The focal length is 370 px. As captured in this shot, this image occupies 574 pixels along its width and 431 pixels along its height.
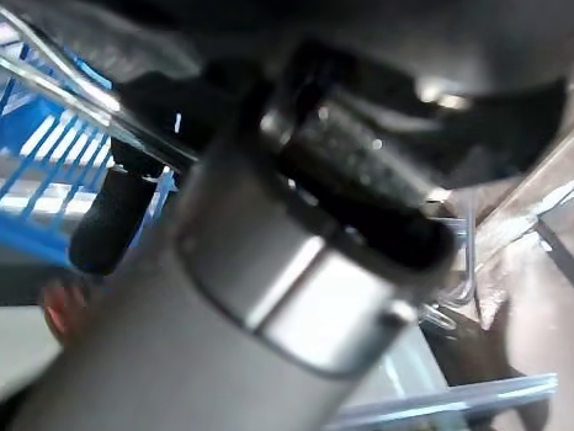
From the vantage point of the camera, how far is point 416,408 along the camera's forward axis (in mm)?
594

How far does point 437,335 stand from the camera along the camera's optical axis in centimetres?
113.0

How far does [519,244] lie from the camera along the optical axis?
1011mm

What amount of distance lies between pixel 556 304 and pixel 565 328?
0.061 m

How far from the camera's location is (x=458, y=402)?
0.631m

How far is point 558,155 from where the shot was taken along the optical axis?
0.801 meters

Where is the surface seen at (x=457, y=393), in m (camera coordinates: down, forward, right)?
(0.320, 0.636, 0.307)

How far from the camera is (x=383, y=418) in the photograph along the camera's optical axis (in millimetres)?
570

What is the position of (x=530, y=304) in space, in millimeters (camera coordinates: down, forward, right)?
(238, 972, 646)

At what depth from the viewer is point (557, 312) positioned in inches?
36.52

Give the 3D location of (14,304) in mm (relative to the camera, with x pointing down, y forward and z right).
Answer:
(185, 749, -568)

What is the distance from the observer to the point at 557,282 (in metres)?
0.940

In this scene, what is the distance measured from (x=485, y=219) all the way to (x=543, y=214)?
0.152m

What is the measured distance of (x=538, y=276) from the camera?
3.177ft
